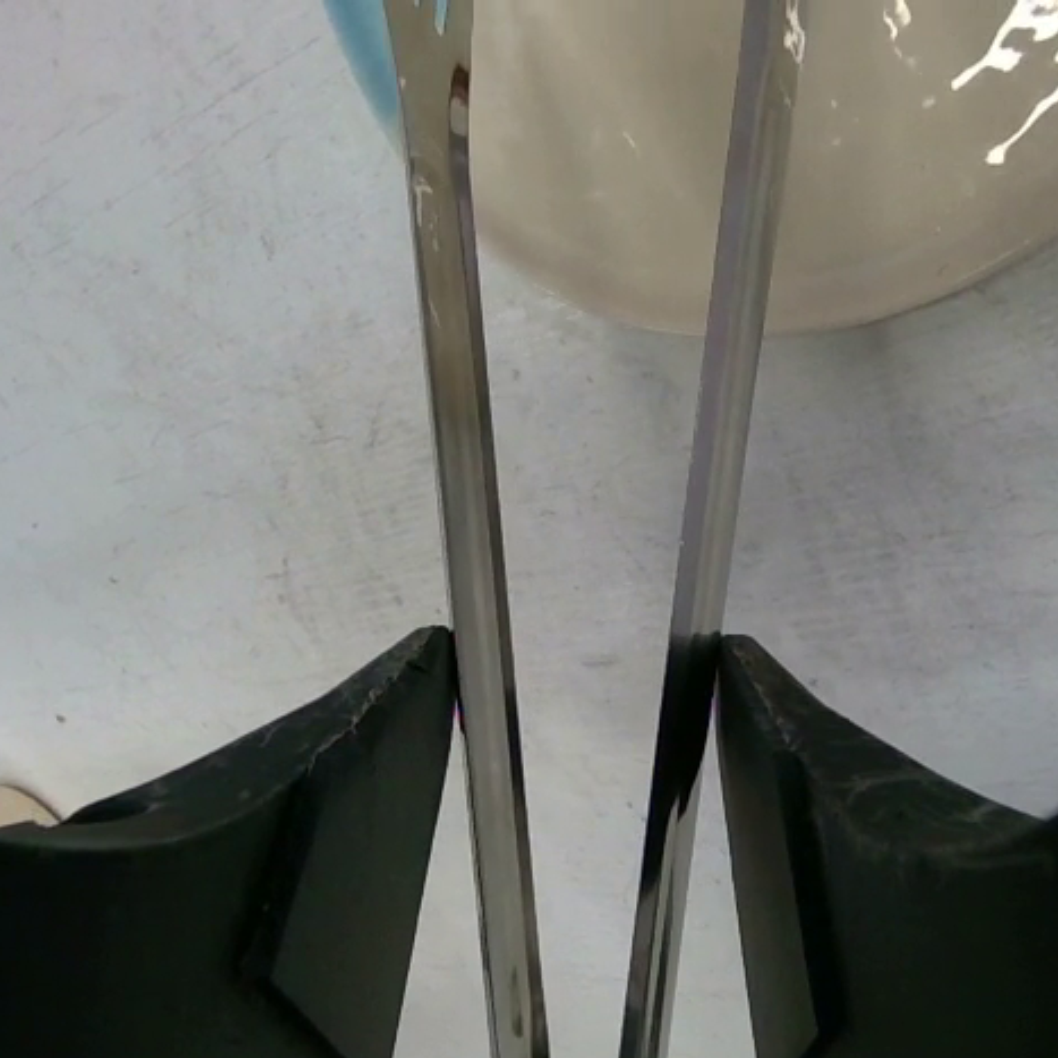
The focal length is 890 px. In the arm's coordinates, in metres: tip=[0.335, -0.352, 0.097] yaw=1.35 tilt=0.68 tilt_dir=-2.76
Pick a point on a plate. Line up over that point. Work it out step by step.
Plate: pixel (966, 125)
Where the gripper would land: (738, 518)
Gap right in the image ≈ 0.045 m
Gap up in the image ≈ 0.085 m
Image right, in the arm's axes = (cos(yaw), sin(yaw)) = (cos(1.35), sin(1.35)) = (0.219, 0.976)
Image up, in the arm's axes = (-sin(yaw), cos(yaw)) = (-0.976, 0.219)
Move = gap right · image right + gap up · image up = 0.045 · (0.219, 0.976) + 0.085 · (-0.976, 0.219) = (-0.073, 0.063) m
Goal = tip + move = (0.335, -0.352) + (-0.073, 0.063) = (0.262, -0.289) m
Distance to move = √((-0.073)² + 0.063²) = 0.096 m
Lined up to begin with (within 0.02 m)? 0.096 ≥ 0.02, so no
